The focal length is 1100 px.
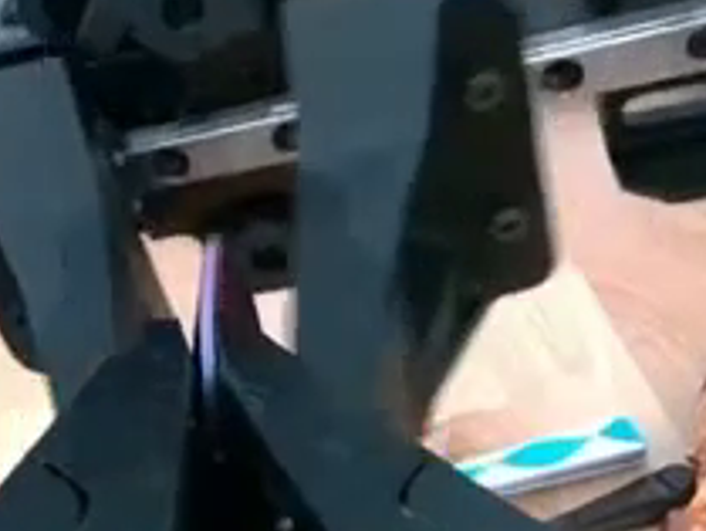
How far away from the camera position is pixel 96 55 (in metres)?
0.175

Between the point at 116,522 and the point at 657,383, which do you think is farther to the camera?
the point at 657,383

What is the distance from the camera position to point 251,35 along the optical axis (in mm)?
174

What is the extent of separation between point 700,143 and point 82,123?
0.320 feet

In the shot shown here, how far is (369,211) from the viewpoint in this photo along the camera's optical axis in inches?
5.71

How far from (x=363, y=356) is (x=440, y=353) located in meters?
0.027

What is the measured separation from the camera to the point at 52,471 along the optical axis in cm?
7.2

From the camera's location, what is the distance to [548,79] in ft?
0.605

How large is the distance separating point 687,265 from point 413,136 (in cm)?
33.0

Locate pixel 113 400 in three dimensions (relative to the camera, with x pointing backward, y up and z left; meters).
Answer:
(-0.084, -0.011, 0.019)

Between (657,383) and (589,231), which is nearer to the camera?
(657,383)

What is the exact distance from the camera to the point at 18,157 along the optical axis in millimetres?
149

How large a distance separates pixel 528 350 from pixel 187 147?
26.8 cm

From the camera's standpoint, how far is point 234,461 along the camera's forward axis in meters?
0.090

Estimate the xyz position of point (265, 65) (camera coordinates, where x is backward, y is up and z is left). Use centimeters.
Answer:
(-17.7, 3.2, 1.4)

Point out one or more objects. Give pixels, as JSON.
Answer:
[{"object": "utensil", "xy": [197, 339]}]

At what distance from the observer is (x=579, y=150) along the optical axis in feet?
1.712

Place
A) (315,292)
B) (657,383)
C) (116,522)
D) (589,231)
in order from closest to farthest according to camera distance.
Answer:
(116,522) < (315,292) < (657,383) < (589,231)
